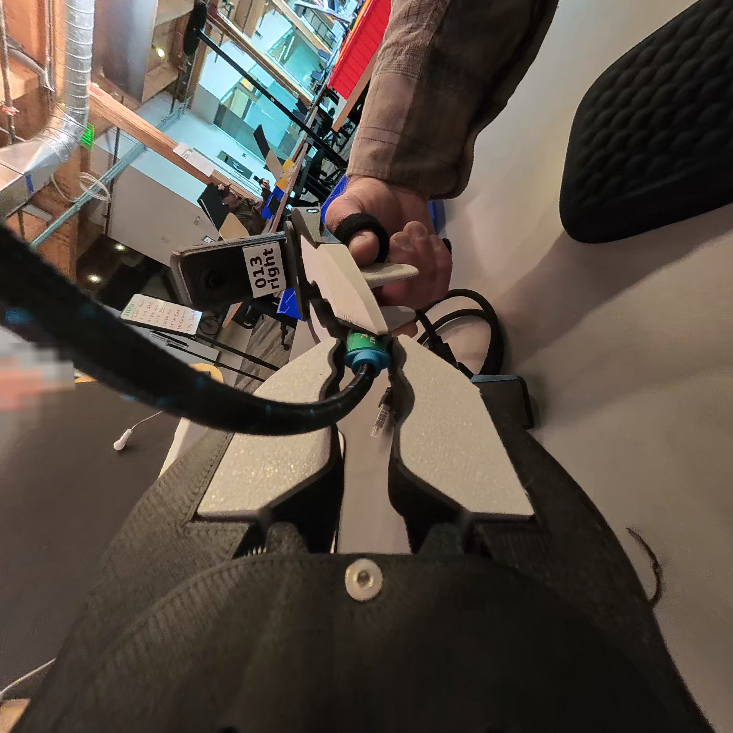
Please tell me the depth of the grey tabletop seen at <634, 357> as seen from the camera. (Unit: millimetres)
184 mm, roughly.
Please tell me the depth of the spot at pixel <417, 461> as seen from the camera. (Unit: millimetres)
73 mm, roughly.
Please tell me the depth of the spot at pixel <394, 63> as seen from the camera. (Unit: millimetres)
215 mm, roughly.
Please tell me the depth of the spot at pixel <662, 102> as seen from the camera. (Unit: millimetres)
209 mm, roughly.
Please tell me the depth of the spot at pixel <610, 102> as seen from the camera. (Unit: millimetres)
244 mm, roughly.
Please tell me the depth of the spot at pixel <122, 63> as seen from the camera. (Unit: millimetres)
3330 mm, roughly.
